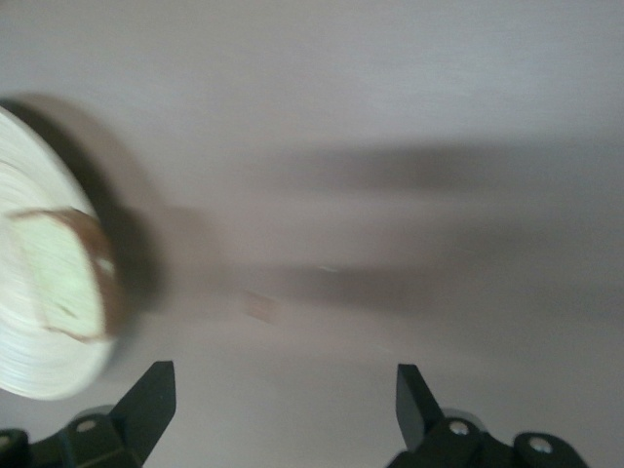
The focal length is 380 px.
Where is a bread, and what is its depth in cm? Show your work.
Position in the image: (63, 248)
Edge pixels: (52, 211), (89, 339)
Span in the image = √((89 - 52)² + (339 - 211)²) = 133 px
Actual span ≈ 10.5 cm
Distance = focal length · actual span / span in the image = 380 · 10.5 / 133 = 30.0 cm
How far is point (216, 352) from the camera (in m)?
0.344
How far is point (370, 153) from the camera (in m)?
0.252
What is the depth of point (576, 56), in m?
0.203
